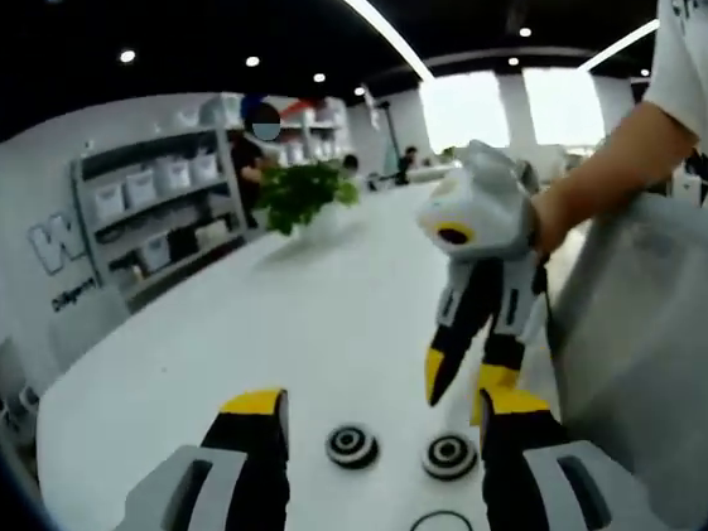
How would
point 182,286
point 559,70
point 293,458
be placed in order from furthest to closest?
point 559,70
point 182,286
point 293,458

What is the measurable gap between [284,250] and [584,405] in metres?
0.939

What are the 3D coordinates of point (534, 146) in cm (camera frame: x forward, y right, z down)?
(385.6, 332.6, -225.7)

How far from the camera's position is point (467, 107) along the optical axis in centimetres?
417.5

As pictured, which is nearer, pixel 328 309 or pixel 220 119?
pixel 328 309

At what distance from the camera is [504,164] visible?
14.7 cm

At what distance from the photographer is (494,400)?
0.082 m

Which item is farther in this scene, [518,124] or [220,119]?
[518,124]

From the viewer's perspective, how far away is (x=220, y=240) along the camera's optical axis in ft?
7.605

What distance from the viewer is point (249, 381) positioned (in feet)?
1.064

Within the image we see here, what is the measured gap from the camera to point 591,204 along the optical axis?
18.8 cm

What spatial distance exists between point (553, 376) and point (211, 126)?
2.751 metres

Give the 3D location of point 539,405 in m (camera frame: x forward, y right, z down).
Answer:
(0.071, 0.067, 0.052)

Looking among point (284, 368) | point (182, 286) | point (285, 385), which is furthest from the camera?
point (182, 286)

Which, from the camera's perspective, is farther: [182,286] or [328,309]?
[182,286]

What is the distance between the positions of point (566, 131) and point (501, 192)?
5.583 meters

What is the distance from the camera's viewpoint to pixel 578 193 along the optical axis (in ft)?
0.634

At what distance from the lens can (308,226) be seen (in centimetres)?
86.6

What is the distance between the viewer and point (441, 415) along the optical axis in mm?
211

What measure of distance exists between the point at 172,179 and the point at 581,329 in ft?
8.015

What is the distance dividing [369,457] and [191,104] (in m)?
3.441

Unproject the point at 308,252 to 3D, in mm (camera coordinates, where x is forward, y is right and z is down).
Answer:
(840, -143, -40)

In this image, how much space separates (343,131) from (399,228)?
4320mm
